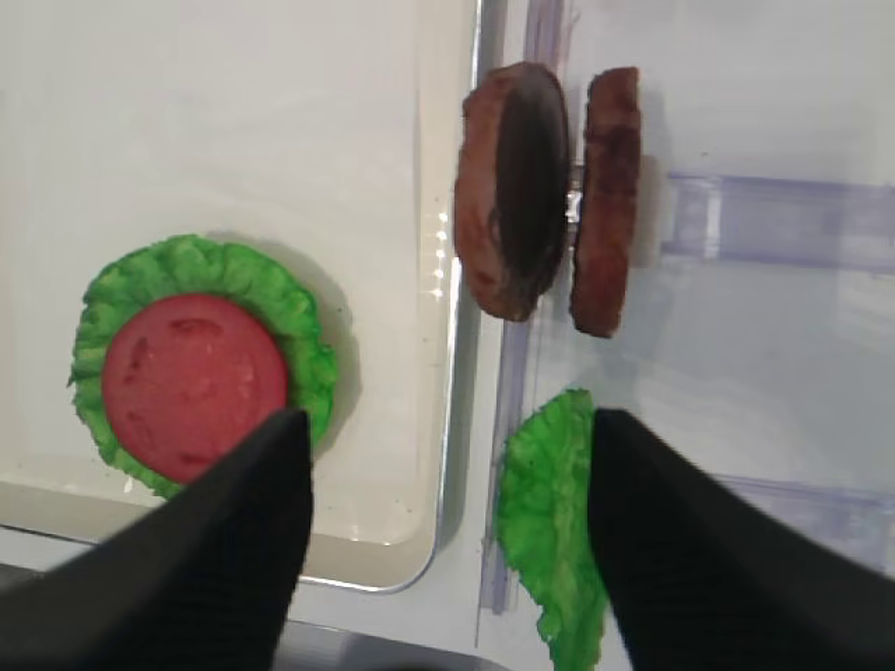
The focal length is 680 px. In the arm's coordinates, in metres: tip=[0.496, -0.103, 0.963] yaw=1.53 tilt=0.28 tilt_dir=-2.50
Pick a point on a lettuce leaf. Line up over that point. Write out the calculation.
Lettuce leaf: at (546, 481)
Spot straight below the gripper: (508, 332)
Error right in the image ≈ 0.013 m
Error up in the image ≈ -0.073 m
Image right, in the arm's axes = (cos(yaw), sin(yaw)) = (cos(1.53), sin(1.53)) = (0.041, 0.999)
Image up, in the arm's axes = (-sin(yaw), cos(yaw)) = (-0.999, 0.041)
Move = error right * image right + error up * image up = 0.013 * (0.041, 0.999) + (-0.073) * (-0.999, 0.041) = (0.073, 0.010) m
Goal = tip + move = (0.496, -0.103) + (0.073, 0.010) = (0.569, -0.093) m
Length of the move = sqrt(0.073^2 + 0.010^2) = 0.074 m
Lined up before the move (within 0.02 m)? 0.074 >= 0.02, so no
